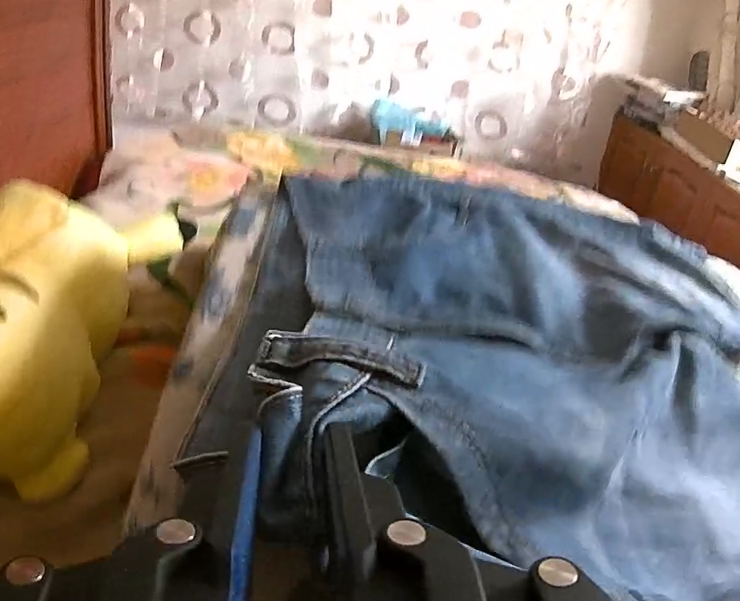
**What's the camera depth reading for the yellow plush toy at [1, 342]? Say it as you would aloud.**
Thirty centimetres

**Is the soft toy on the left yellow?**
Yes, it is yellow.

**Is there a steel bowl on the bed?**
No, there is no steel bowl on the bed.

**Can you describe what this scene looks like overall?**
A black gripper reaches toward a blue denim garment spread out on a bed with a floral cover. A yellow plush toy lies to the left, and a patterned curtain or wall covering is behind the bed. Wooden furniture with items on top stands on the right.

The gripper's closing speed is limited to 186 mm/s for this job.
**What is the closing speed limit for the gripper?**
186 mm/s

